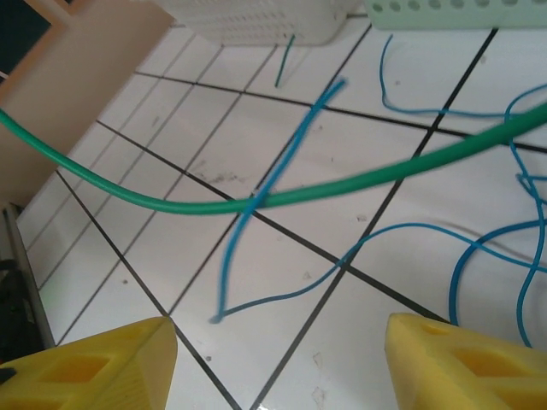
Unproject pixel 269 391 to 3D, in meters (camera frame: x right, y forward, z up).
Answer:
(-0.002, 0.182, -0.099)

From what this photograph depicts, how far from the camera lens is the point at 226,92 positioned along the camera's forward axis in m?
0.358

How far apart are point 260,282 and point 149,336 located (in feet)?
0.476

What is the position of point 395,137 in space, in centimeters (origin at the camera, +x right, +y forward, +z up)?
(7.9, 21.7, 4.6)

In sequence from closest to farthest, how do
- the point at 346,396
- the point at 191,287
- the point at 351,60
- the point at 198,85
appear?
the point at 346,396 → the point at 191,287 → the point at 351,60 → the point at 198,85

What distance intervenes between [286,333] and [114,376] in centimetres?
14.2

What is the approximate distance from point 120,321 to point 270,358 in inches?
5.87

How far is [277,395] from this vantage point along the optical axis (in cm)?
17.9

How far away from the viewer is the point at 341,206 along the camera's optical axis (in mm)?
214

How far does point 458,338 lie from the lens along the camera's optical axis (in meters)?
0.074

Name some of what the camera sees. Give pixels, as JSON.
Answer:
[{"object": "green strand", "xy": [197, 206]}]

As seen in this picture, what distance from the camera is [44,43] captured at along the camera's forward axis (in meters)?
0.526

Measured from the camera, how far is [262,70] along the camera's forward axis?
340mm

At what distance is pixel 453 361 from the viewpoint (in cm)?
6.5

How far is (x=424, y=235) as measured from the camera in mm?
178

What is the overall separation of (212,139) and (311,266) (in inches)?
7.11

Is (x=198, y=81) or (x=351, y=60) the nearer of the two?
(x=351, y=60)

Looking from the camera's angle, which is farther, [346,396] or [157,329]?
[346,396]
